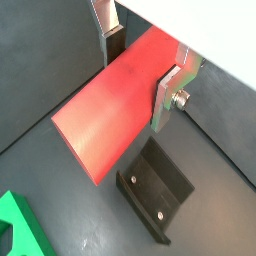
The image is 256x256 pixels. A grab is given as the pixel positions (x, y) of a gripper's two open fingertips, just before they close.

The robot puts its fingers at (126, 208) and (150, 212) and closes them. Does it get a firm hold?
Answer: No

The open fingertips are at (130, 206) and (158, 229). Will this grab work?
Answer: No

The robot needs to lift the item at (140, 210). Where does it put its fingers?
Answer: [[132, 217], [143, 202]]

